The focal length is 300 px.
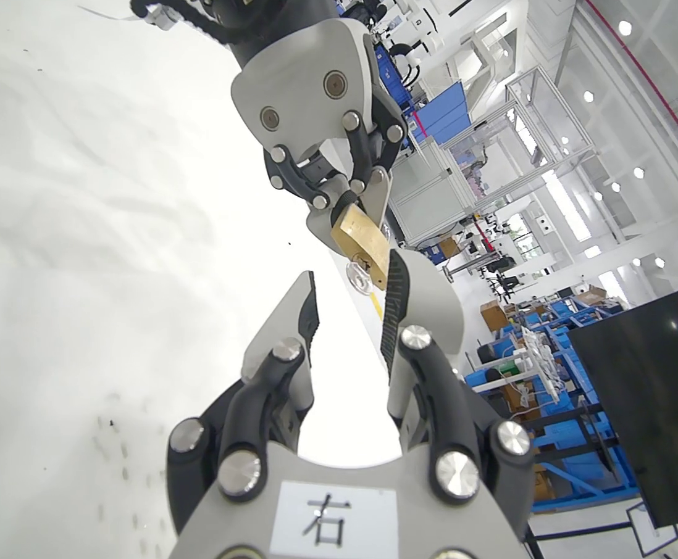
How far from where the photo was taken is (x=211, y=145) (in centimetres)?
39.3

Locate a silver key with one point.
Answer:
[361,276]

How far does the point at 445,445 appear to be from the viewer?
63mm

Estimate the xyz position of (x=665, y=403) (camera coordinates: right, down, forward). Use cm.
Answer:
(157.5, 59.9, 130.4)

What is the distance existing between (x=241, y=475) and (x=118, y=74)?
44.5 cm

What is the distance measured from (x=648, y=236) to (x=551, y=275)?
59.90 inches

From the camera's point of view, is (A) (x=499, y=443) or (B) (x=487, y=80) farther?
(B) (x=487, y=80)

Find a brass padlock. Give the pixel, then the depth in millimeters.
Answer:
[361, 237], 161 millimeters

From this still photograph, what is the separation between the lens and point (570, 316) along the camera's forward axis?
384.8 cm

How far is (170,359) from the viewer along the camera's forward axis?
0.795 feet

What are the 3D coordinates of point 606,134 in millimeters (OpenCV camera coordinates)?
(4585, -2481, 4735)

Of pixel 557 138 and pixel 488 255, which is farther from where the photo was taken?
pixel 488 255

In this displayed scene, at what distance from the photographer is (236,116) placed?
0.471 meters

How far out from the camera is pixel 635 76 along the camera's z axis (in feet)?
12.068

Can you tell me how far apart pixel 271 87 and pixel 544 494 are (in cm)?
292.2

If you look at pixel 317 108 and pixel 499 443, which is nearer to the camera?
pixel 499 443

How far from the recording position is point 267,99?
0.147 m

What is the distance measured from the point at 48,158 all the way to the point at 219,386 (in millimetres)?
241

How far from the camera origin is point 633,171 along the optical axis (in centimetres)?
447.1
